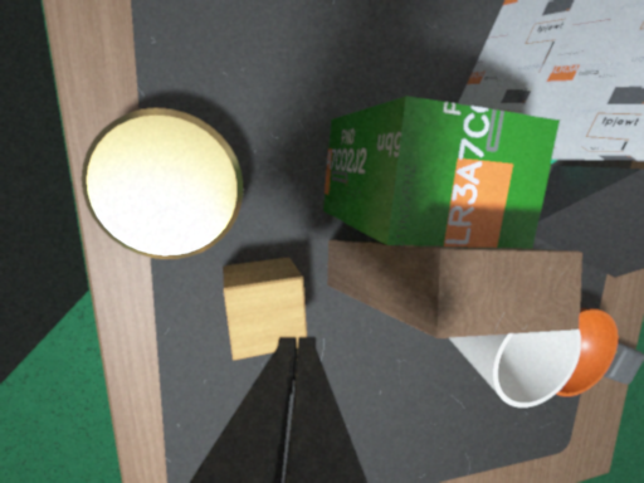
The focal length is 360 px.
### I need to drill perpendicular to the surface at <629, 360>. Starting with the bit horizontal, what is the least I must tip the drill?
88 deg.

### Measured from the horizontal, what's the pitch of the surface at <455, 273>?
11 deg.

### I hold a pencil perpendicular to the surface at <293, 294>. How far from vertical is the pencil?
0 deg.

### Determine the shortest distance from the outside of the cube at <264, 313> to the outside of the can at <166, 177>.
0.02 m.

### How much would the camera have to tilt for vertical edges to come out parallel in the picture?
69 deg.

